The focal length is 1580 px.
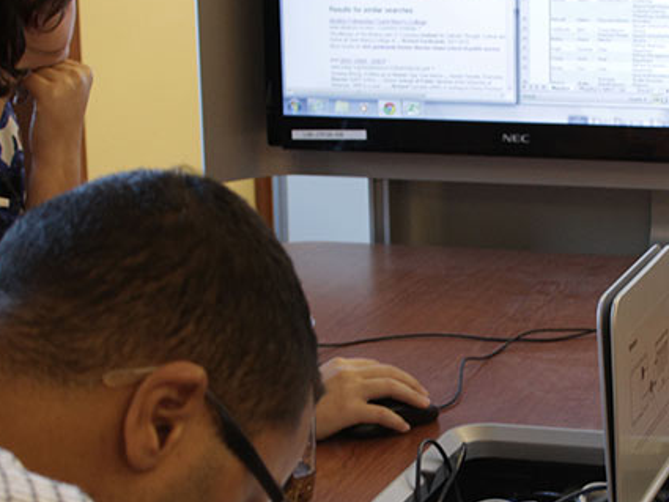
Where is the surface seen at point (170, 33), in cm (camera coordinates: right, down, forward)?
(-43, -57, 430)

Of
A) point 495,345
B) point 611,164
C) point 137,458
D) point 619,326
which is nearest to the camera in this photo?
point 137,458

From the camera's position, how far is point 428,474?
145cm

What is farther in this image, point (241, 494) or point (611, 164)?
point (611, 164)

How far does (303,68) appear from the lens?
228 centimetres

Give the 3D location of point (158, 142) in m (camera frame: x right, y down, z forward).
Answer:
(-0.46, -0.28, 4.28)

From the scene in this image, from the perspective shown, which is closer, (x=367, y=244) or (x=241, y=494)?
(x=241, y=494)

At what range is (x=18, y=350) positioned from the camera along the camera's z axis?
2.34ft

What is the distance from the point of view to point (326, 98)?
7.46 feet

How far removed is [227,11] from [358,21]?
216mm

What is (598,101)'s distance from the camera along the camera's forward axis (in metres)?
2.13

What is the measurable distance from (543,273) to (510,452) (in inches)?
27.9

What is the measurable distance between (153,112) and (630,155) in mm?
2281

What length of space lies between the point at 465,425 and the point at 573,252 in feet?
2.84

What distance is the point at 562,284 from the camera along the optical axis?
2.15 metres

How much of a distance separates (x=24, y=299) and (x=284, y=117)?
5.24ft

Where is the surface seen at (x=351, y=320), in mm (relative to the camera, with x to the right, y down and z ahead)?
(22, 87, 2005)

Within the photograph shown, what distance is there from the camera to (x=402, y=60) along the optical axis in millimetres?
2209

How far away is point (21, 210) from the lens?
1.90 m

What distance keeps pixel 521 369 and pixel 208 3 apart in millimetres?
827

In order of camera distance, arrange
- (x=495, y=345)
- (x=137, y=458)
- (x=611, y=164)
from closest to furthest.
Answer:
(x=137, y=458) < (x=495, y=345) < (x=611, y=164)

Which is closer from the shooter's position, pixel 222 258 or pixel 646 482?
pixel 222 258

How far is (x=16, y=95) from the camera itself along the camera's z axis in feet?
6.67
